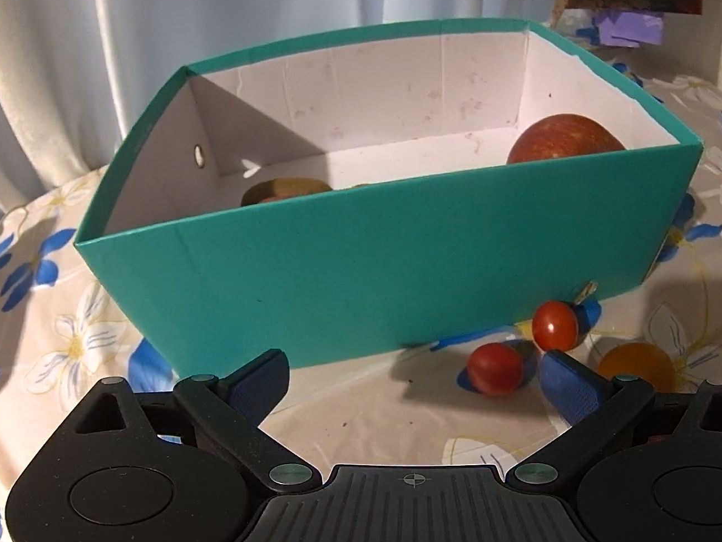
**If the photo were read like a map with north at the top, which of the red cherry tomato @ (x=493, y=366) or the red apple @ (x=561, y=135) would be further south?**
the red cherry tomato

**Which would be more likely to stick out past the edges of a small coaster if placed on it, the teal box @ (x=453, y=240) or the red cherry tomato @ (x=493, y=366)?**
the teal box

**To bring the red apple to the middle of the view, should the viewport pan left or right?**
right

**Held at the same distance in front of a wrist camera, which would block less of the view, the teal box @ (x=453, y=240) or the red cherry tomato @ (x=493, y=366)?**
the red cherry tomato

